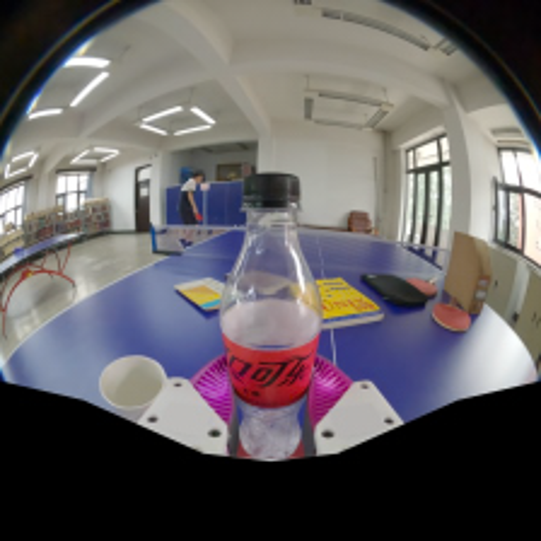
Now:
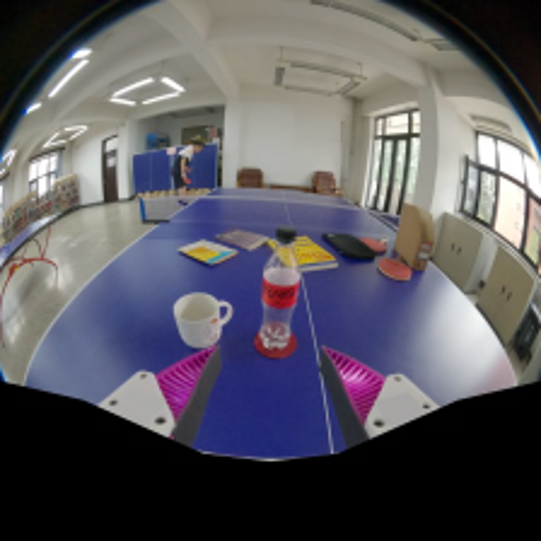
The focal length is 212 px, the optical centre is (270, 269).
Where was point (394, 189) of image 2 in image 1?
[429, 226]
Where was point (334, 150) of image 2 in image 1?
[368, 189]
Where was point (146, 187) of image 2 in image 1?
[176, 220]
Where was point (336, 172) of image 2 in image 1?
[371, 212]
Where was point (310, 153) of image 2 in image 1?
[344, 192]
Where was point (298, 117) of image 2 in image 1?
[330, 154]
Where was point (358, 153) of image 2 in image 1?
[392, 190]
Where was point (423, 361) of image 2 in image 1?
out of view
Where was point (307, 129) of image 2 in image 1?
[341, 166]
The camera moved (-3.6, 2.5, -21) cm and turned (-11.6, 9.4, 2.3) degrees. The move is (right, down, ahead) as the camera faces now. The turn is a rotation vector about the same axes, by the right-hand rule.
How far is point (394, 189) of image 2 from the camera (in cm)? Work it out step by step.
Match in image 1: (429, 226)
Lens distortion: too large to triangulate
Estimated depth ≈ 411.0 cm
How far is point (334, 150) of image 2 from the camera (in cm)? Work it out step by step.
Match in image 1: (368, 189)
Lens distortion: too large to triangulate
Estimated depth ≈ 544.5 cm
